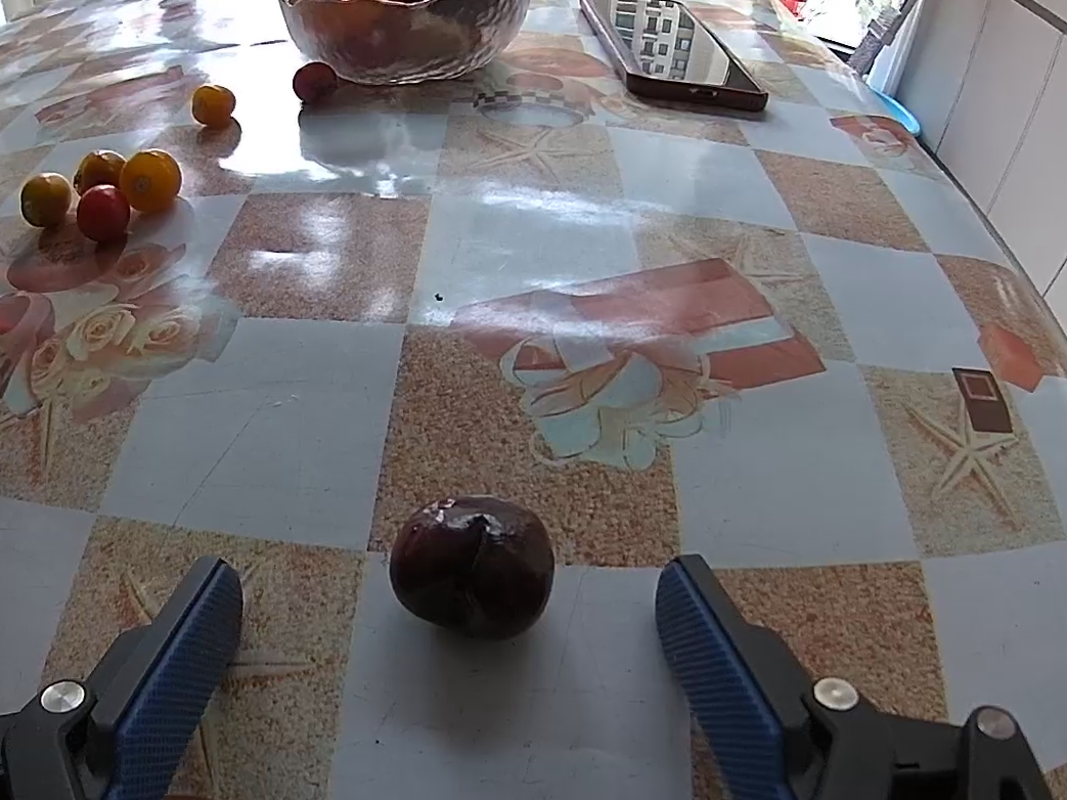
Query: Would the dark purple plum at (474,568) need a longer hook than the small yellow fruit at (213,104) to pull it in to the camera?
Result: No
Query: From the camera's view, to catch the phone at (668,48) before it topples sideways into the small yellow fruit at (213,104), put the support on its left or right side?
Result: Left
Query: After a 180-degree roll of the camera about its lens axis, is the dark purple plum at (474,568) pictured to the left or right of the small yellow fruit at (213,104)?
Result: Left
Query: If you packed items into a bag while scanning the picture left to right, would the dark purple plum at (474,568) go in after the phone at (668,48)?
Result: No
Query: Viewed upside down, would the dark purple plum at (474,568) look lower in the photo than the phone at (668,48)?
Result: No
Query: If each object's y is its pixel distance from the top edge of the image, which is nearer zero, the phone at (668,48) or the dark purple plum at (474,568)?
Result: The phone
